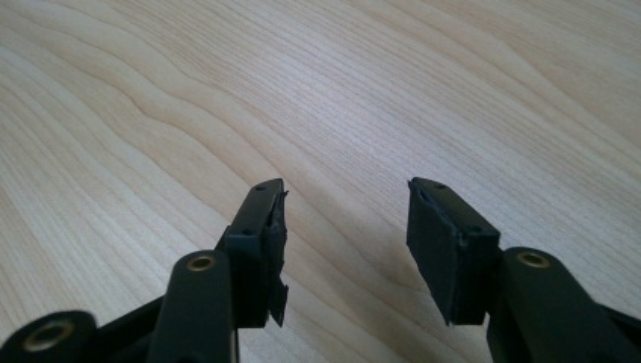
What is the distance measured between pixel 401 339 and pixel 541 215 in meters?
0.070

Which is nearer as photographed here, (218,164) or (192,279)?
(192,279)

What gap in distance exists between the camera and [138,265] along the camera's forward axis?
13.2 cm

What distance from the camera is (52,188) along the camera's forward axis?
0.149 meters

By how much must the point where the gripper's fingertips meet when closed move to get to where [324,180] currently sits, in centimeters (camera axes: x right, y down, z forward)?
(-0.7, -0.7, 2.4)

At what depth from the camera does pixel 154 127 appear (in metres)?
0.154

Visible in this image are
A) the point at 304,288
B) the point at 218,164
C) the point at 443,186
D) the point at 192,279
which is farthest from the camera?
the point at 218,164

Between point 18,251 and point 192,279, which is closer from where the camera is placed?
point 192,279

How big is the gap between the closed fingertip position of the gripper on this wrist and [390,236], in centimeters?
2.7

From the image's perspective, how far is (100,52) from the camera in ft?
0.577

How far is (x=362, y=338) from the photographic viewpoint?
115mm

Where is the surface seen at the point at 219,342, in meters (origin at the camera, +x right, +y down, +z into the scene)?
(-0.015, 0.024, 0.048)

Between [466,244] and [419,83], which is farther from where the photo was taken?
[419,83]

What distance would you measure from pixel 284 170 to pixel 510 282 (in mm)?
96

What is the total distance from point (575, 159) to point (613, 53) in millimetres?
54

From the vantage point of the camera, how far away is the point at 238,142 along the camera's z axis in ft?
0.482

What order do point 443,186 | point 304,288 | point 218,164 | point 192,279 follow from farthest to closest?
1. point 218,164
2. point 304,288
3. point 443,186
4. point 192,279

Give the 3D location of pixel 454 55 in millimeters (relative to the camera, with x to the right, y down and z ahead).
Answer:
(61, -58, 150)

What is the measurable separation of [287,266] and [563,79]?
13.9 cm

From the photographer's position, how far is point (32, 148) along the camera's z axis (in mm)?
158

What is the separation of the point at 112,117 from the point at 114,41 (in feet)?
0.162

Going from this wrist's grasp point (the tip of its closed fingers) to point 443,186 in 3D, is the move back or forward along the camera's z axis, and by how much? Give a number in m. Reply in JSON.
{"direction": "back", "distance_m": 0.024}

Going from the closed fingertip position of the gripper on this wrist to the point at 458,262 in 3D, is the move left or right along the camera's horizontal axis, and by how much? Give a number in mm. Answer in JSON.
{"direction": "right", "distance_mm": 20}

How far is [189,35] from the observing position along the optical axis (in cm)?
17.3

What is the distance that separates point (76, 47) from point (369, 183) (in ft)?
0.581

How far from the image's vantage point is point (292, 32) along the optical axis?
0.542 ft

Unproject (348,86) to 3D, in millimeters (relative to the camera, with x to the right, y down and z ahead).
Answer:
(13, -43, 150)
